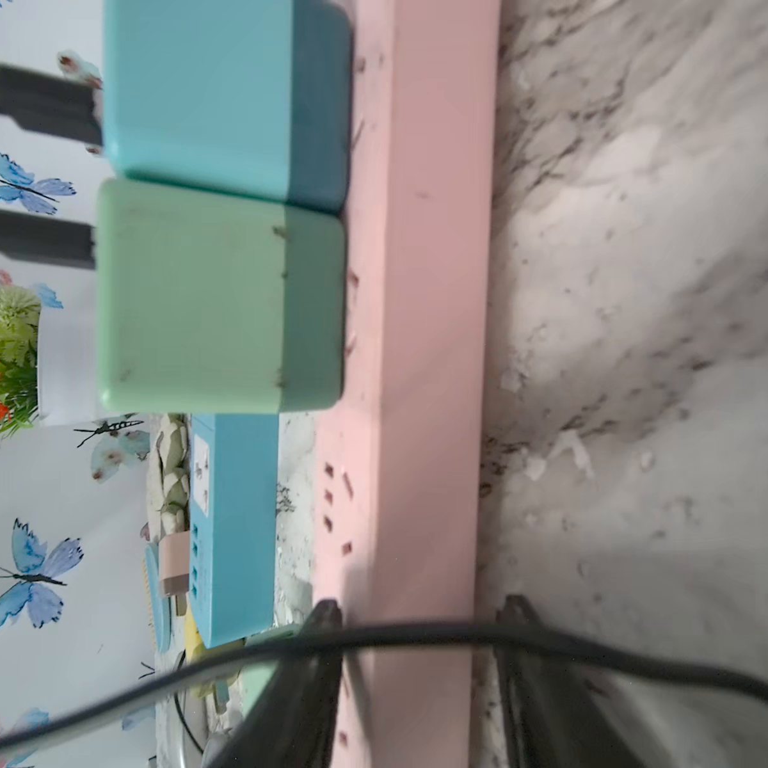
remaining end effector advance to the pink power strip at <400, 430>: 0.007 meters
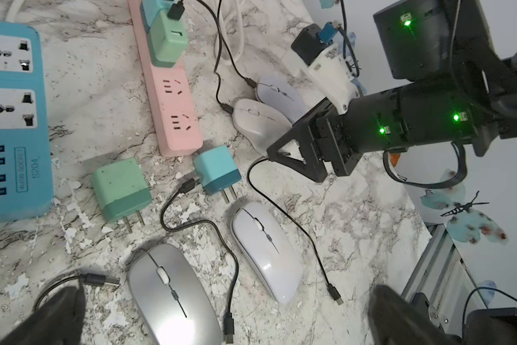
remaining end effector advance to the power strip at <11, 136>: 0.139 meters
